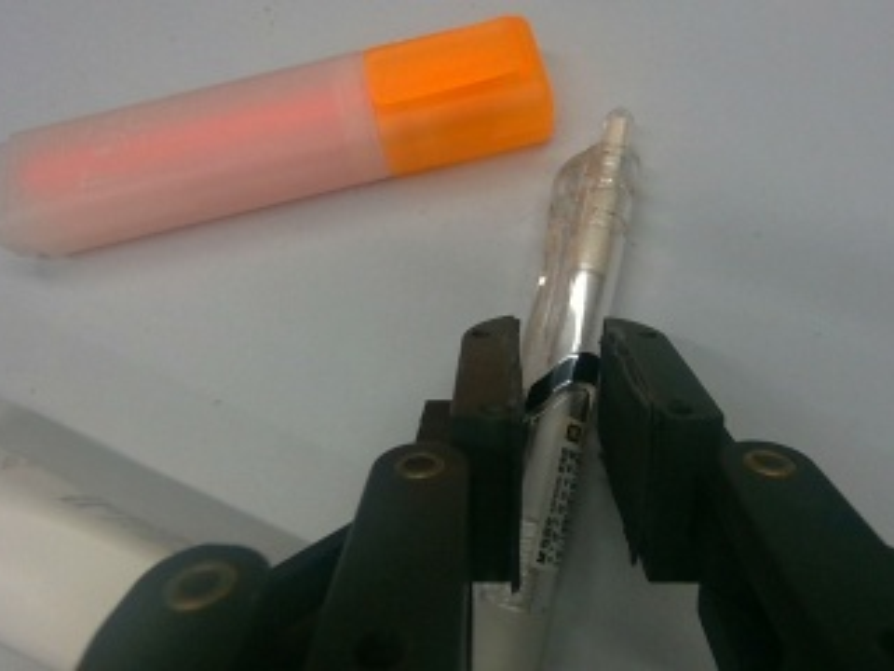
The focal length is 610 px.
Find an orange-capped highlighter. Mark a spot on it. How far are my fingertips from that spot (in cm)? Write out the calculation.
Where the fingertips would meet: at (555, 369), depth ≈ 11.2 cm
Orange-capped highlighter: at (431, 102), depth ≈ 11.8 cm
Ahead = object depth - fingertip depth = 11.8 - 11.2 = 0.6 cm
Right of the fingertips ≈ -2.3 cm
Down from the fingertips ≈ -5.2 cm
Total distance = √(ahead² + right² + down²) = √(0.6² + (-2.3)² + (-5.2)²) = 5.7 cm
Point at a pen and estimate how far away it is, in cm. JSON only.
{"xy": [593, 183], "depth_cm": 10.6}
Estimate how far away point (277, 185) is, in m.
0.123
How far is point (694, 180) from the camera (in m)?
0.126
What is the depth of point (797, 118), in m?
0.129
